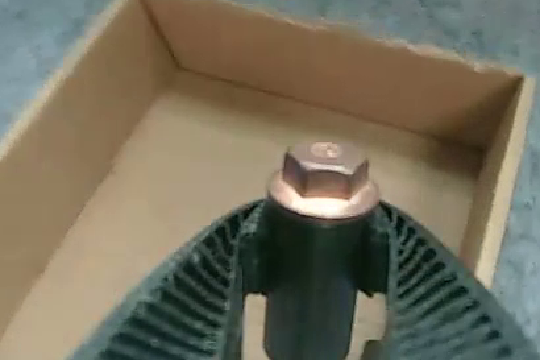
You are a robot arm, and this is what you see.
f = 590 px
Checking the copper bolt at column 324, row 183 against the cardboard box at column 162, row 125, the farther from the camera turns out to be the cardboard box.
